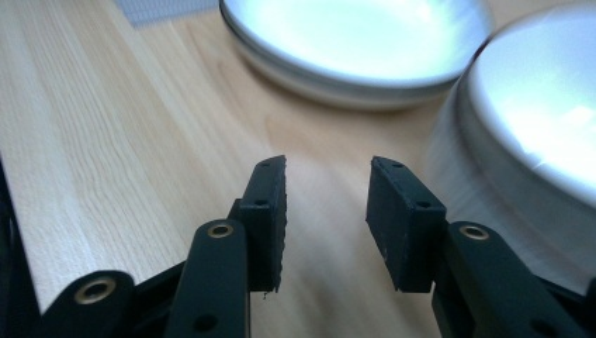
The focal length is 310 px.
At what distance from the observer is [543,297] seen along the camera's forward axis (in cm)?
4.9

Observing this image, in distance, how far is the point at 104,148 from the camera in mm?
158

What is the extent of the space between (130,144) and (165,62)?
0.07 metres

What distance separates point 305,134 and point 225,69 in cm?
7.4

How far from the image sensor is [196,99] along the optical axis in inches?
7.29

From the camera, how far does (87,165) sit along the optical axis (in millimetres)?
151

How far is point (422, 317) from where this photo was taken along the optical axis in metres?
0.13

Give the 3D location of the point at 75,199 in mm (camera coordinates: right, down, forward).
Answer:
(-103, 14, 140)

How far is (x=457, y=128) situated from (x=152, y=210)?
132 millimetres

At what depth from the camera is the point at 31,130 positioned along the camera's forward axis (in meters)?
0.16

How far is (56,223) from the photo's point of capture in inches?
5.24

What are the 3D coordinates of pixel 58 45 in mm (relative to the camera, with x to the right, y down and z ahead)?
(-156, -80, 197)

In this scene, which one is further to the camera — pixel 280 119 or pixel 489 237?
pixel 280 119

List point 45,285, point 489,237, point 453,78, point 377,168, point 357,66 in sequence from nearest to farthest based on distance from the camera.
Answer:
point 489,237 → point 377,168 → point 45,285 → point 453,78 → point 357,66

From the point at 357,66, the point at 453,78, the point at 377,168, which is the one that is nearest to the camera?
the point at 377,168

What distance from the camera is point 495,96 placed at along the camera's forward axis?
103 mm

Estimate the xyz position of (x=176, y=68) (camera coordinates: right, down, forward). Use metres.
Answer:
(-0.079, -0.065, 0.199)

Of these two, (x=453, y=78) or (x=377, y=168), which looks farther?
(x=453, y=78)

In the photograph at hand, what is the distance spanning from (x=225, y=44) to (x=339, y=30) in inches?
3.40

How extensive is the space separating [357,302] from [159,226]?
0.308ft

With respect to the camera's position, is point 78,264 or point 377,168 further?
point 78,264

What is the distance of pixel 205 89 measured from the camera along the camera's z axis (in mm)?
191

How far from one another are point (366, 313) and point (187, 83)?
164 millimetres
